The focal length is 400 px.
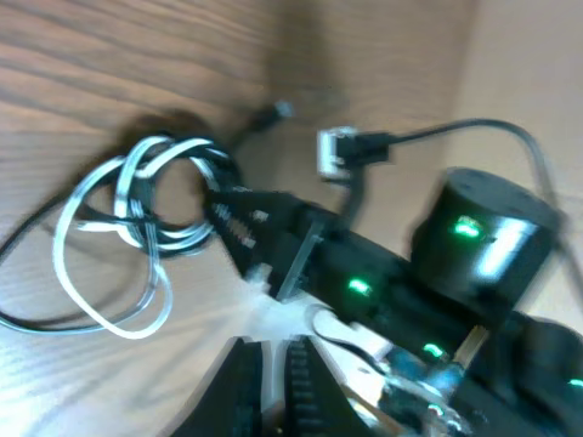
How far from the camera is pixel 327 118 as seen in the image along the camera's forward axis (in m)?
0.445

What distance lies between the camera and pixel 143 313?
1.018ft

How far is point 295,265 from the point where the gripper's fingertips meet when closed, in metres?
0.163

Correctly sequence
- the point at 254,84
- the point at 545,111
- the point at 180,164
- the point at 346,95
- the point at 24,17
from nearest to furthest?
the point at 24,17 → the point at 180,164 → the point at 254,84 → the point at 346,95 → the point at 545,111

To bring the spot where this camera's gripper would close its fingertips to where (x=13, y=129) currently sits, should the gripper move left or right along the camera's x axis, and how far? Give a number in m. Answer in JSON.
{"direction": "left", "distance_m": 0.144}

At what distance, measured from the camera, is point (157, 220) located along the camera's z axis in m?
0.286

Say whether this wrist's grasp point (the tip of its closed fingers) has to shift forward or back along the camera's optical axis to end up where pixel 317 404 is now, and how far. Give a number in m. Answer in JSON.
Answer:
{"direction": "back", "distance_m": 0.032}

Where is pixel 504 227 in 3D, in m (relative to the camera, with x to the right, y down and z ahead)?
(0.109, 0.005, 0.207)

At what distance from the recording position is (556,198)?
747 mm

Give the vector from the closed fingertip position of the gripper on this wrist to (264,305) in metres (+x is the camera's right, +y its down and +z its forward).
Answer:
(-0.027, 0.065, 0.353)

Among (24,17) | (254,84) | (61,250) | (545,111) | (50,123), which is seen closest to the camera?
(24,17)

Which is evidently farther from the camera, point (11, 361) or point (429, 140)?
point (429, 140)

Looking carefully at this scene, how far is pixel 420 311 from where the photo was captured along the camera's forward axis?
250 mm

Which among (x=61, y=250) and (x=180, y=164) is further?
(x=180, y=164)

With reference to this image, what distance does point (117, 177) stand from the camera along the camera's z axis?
0.256m

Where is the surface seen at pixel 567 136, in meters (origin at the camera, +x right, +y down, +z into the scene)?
(0.493, -0.147, 0.720)

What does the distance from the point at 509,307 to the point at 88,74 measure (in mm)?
275

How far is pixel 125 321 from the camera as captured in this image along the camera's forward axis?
0.976ft

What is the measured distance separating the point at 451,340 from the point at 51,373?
0.262 meters

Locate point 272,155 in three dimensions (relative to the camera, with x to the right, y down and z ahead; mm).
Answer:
(-19, -61, 387)

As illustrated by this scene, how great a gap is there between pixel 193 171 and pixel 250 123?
7.3 centimetres

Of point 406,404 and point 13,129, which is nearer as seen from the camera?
point 13,129

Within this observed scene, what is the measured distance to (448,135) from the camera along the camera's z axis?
0.832 meters

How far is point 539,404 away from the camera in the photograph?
0.692ft

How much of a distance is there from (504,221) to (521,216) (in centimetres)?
1.1

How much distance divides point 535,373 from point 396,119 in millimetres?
447

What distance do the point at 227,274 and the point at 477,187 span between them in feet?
0.782
